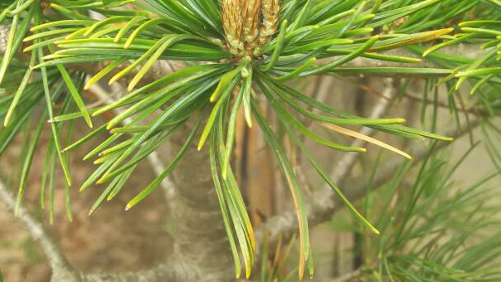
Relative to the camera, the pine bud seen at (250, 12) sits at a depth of 18.1 cm.
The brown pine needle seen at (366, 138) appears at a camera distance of 17.8 cm.
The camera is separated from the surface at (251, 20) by 18.3 cm.
